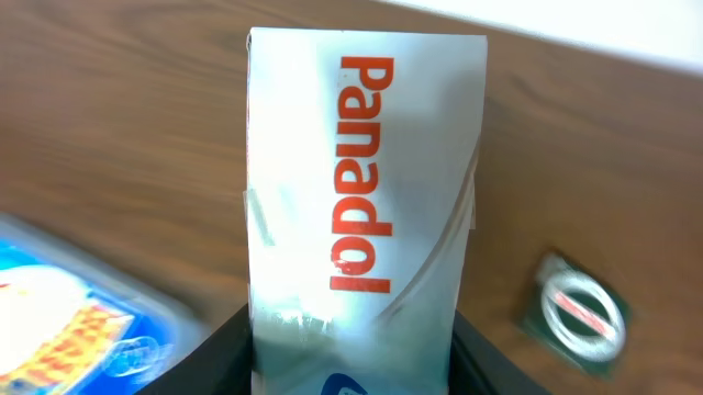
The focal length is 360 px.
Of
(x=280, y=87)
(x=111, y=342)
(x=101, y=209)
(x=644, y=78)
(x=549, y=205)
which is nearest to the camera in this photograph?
(x=280, y=87)

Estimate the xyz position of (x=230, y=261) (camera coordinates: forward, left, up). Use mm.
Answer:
(281, 93, -52)

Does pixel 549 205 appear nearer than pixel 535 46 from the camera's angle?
Yes

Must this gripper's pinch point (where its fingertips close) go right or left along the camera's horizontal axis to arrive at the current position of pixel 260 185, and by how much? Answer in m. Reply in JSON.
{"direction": "left", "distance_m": 0.017}

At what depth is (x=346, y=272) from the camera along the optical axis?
0.233ft

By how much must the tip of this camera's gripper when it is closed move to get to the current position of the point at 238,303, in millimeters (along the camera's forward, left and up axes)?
(176, 83, -47)

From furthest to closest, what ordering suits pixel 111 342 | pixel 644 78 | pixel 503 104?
pixel 644 78 > pixel 503 104 > pixel 111 342

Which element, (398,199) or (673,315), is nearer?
(398,199)

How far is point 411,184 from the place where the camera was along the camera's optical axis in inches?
2.74

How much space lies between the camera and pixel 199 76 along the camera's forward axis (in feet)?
1.130

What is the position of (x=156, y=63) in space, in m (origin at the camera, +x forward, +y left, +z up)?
(0.347, 0.188, 0.130)

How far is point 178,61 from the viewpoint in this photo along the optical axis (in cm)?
34.8

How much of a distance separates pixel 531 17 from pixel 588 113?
0.393 feet

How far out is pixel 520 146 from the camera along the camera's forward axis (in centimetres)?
34.3

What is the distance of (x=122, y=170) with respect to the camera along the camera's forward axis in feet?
0.993

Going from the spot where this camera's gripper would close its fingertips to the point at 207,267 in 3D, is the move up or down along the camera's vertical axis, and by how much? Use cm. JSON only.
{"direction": "down", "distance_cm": 2.1}

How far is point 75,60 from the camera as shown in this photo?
34.0 centimetres

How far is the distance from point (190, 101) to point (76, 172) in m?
0.113

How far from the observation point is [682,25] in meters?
0.356

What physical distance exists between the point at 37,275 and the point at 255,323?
289 millimetres

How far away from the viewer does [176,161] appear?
1.014 feet

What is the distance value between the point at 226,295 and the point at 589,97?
404 millimetres

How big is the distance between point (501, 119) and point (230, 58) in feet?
0.909

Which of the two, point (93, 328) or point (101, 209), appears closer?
point (93, 328)

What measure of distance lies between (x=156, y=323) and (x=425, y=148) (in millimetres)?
267

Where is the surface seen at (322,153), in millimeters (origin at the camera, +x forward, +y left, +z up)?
(70, 5, 8)

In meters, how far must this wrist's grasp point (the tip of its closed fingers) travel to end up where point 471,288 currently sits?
0.221
